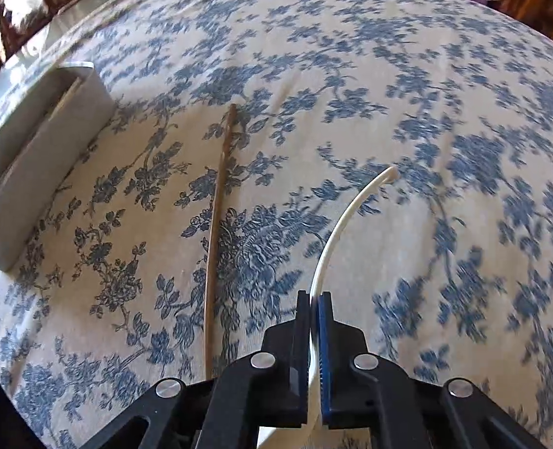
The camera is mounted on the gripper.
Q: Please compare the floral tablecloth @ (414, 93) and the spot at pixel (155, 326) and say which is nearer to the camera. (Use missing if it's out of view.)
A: spot at pixel (155, 326)
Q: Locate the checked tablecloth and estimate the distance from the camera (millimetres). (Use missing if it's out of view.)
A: missing
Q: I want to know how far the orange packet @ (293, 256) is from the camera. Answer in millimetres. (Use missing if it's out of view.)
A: missing
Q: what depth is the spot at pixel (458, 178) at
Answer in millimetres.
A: 186
